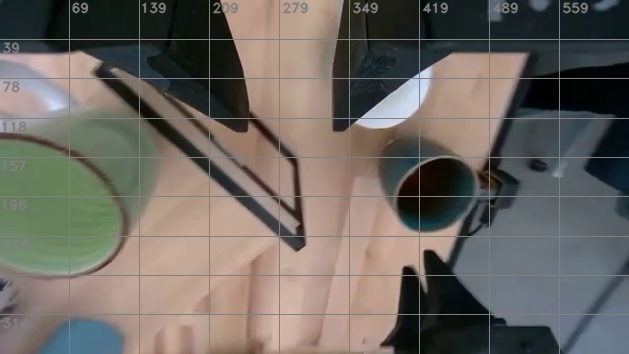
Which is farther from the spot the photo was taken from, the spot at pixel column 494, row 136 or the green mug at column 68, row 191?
the spot at pixel column 494, row 136

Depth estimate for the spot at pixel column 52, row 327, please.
about 13.1 inches

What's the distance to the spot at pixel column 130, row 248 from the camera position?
about 11.9 inches

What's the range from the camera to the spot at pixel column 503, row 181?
about 17.4 inches

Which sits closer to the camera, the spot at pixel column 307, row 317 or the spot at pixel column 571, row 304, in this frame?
the spot at pixel column 307, row 317

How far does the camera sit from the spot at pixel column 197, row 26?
about 2.8 inches

